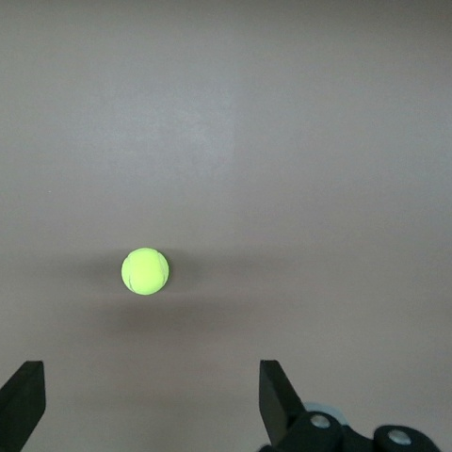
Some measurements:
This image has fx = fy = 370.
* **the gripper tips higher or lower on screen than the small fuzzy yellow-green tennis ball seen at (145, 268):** Lower
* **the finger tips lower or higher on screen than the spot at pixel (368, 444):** Higher
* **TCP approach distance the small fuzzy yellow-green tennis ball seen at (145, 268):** 31.0 centimetres
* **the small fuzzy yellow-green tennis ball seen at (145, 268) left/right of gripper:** Left
